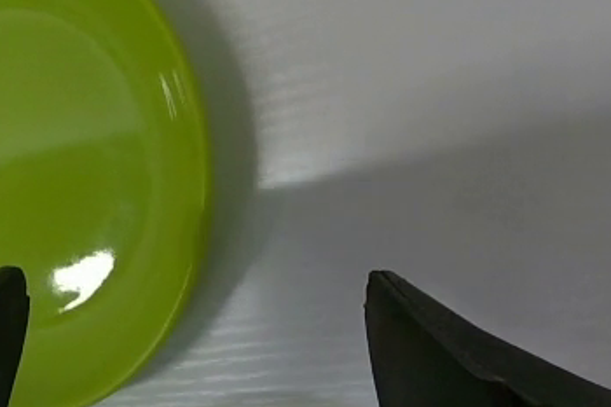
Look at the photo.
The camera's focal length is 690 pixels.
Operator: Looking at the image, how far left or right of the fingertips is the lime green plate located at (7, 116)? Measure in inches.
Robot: Left: 2.4 in
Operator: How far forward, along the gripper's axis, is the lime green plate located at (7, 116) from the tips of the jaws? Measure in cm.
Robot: 7.6 cm
